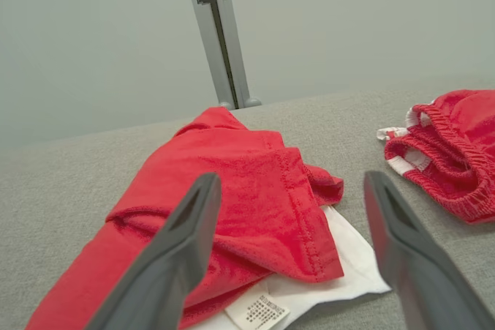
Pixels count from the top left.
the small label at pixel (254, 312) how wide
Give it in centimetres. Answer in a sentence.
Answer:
The real width of the small label at pixel (254, 312) is roughly 2.5 centimetres.
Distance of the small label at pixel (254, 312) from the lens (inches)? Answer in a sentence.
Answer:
The estimated depth of the small label at pixel (254, 312) from the camera is 8.3 inches.
